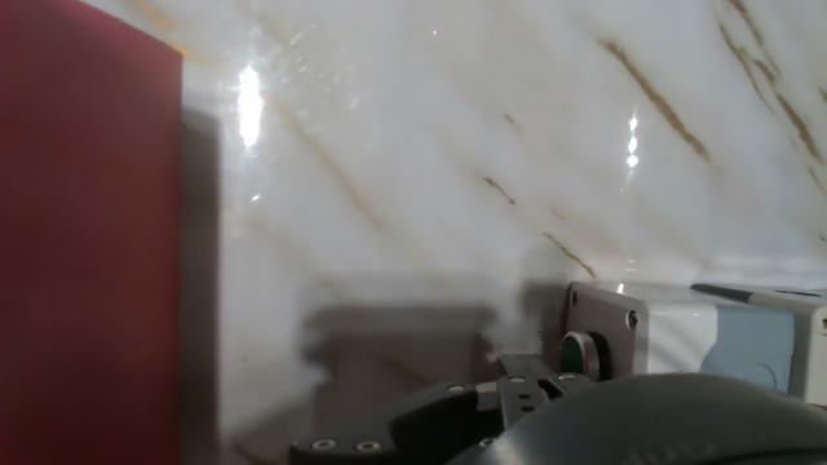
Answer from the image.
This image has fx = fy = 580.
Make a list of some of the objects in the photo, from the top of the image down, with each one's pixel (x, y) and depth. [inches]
1. red box: [91, 102], 7.8 in
2. white plastic box: [619, 330], 10.1 in

